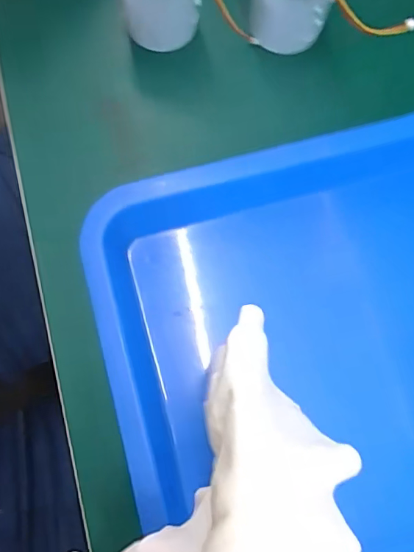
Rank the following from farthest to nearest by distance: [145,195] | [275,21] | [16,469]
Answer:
[16,469] → [275,21] → [145,195]

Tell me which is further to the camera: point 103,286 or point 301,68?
point 301,68

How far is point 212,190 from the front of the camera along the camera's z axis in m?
0.287

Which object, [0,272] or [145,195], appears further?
[0,272]

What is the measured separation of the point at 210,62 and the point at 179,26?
3.3 centimetres

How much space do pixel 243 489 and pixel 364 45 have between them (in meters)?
0.328

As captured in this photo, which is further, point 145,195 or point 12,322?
point 12,322

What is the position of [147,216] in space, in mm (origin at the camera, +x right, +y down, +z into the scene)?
(-37, -36, 284)

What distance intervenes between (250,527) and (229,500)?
0.010m

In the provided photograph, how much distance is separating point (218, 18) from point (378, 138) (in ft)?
0.500

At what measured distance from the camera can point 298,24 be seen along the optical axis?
32.8cm

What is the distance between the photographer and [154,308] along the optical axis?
0.940ft

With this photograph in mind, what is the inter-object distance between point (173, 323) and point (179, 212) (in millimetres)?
69

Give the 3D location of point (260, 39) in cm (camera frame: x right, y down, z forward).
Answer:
(3.7, -16.9, 34.6)

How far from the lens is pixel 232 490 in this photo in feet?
0.470

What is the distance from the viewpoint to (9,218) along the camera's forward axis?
432 millimetres

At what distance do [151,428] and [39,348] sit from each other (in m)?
0.201

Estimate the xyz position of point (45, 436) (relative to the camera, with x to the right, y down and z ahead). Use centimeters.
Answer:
(-13.4, 13.3, 37.1)

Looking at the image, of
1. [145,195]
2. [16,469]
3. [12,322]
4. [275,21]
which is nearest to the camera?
[145,195]

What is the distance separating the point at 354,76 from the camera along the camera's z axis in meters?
0.357

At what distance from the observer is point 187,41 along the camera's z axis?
35.2 cm

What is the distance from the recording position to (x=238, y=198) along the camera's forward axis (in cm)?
29.6

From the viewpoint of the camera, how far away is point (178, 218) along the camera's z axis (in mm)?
294
